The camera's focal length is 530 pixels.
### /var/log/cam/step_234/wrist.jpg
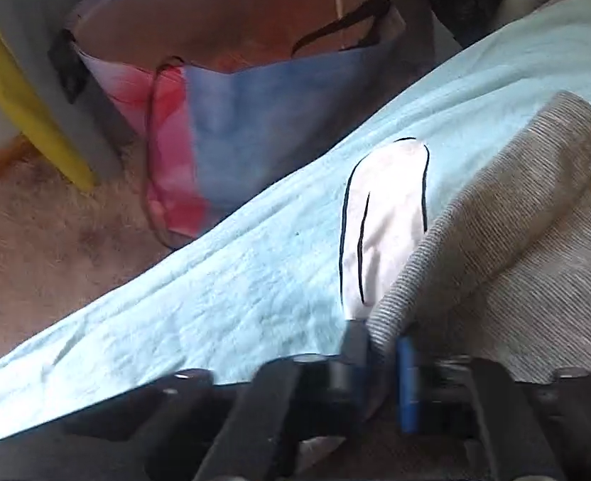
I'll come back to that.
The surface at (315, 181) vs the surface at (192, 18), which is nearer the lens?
Between the surface at (315, 181) and the surface at (192, 18), the one that comes first in depth is the surface at (315, 181).

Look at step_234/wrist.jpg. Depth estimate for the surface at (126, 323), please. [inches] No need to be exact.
The distance from the camera to the surface at (126, 323) is 8 inches.

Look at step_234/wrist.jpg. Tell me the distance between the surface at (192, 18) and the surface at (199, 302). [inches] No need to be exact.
The straight-line distance between the surface at (192, 18) and the surface at (199, 302) is 21 inches.

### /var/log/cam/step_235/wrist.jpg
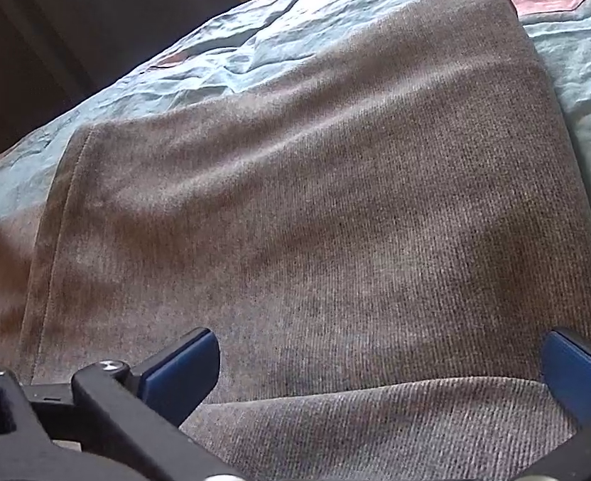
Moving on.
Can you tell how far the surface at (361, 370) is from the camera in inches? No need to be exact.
The range from the camera to the surface at (361, 370) is 6 inches.

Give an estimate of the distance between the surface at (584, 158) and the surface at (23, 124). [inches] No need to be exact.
The direct distance between the surface at (584, 158) and the surface at (23, 124) works out to 59 inches.

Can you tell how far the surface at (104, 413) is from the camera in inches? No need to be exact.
From the viewpoint of this photo, the surface at (104, 413) is 3 inches away.

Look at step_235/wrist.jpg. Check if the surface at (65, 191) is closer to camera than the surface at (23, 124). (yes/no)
yes

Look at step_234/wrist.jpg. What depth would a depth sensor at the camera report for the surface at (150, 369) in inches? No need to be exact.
The distance between the lens and the surface at (150, 369) is 7 inches.

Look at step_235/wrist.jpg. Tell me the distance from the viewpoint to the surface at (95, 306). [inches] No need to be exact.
The surface at (95, 306) sits 10 inches from the camera.

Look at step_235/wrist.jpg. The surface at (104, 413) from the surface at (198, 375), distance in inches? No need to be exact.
The surface at (198, 375) lies at a distance from the surface at (104, 413) of about 2 inches.

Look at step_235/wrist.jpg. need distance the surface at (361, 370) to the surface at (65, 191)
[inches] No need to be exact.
The distance separating the surface at (361, 370) and the surface at (65, 191) is roughly 9 inches.

